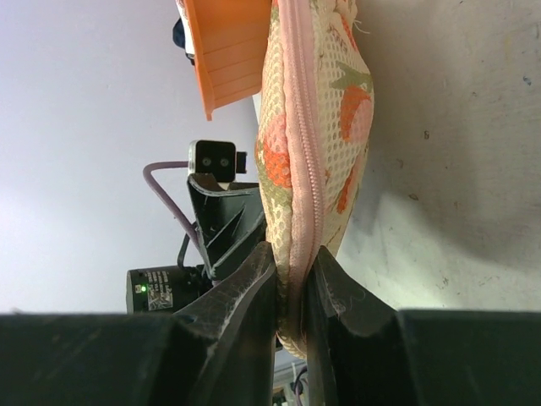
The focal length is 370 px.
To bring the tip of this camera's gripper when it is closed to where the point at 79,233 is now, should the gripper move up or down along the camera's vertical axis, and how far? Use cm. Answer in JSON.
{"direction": "down", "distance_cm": 4.6}

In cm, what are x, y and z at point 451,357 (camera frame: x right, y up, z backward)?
(1.6, -1.3, -3.0)

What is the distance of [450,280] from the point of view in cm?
20.6

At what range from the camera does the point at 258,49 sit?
1.620 feet

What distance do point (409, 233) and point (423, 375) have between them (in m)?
0.229

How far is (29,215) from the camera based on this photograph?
2.591ft

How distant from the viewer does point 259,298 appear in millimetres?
88

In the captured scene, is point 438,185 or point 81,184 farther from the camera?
point 81,184

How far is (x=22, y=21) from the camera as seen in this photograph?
0.754 meters

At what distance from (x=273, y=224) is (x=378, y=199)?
0.599 feet

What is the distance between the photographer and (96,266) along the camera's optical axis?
82.1cm

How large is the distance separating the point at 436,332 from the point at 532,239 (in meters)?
0.142

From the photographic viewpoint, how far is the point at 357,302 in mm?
81

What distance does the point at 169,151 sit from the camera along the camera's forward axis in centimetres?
82.0

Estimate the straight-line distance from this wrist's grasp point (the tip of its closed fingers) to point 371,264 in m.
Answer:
0.198

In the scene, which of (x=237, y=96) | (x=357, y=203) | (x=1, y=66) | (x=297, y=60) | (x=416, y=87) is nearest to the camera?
(x=297, y=60)

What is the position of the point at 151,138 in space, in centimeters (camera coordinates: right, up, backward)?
(-25.4, 14.0, -81.2)

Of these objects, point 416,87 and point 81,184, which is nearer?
point 416,87

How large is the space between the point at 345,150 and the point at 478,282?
0.356 feet

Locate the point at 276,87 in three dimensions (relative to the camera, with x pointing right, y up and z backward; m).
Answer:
(0.002, 0.034, -0.109)

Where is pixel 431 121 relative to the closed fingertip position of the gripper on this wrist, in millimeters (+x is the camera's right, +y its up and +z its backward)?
(78, 62, -42)

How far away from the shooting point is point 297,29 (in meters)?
0.104

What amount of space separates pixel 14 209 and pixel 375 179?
787mm

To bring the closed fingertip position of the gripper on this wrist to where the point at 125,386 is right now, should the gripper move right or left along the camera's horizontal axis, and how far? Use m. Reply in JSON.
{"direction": "left", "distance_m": 0.021}

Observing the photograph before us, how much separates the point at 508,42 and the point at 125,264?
0.831 meters

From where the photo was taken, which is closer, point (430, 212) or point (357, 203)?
point (430, 212)

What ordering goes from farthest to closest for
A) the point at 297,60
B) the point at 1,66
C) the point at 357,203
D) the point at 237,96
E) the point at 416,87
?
the point at 1,66, the point at 237,96, the point at 357,203, the point at 416,87, the point at 297,60
